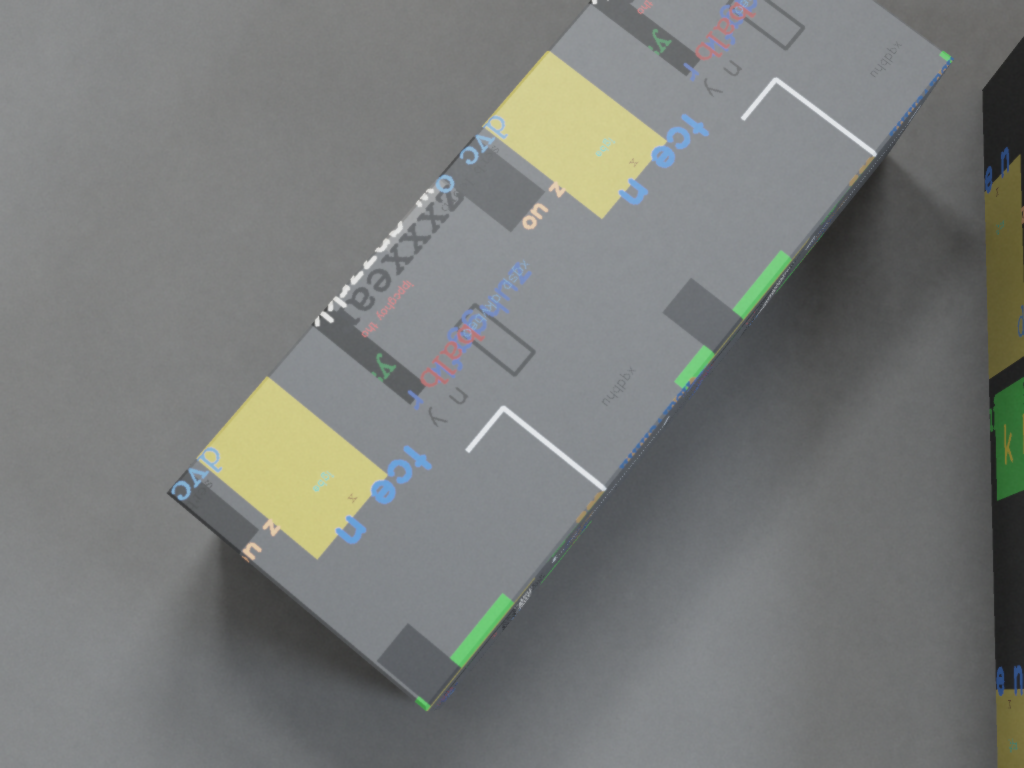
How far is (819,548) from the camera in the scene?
1.403 ft

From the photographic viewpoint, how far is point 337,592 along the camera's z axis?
35.7cm

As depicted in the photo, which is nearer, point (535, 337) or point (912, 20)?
point (535, 337)

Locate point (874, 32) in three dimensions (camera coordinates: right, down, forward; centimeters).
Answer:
(8.5, -8.2, 38.2)

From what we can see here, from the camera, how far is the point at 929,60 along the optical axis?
38.1 cm

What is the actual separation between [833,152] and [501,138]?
77 millimetres

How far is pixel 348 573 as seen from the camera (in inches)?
14.08

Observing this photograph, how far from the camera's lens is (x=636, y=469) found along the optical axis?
432 millimetres

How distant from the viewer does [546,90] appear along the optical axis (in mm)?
379

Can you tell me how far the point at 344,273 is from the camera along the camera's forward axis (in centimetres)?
44.2

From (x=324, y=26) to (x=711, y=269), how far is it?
14.9cm

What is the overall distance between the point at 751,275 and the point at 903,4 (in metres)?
0.131

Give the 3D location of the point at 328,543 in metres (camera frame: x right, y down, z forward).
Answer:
(-0.040, 0.035, 0.359)

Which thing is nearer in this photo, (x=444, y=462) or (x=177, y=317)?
(x=444, y=462)

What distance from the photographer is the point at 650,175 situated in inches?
14.77

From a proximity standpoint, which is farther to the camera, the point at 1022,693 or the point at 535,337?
the point at 1022,693

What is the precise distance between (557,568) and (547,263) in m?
0.094
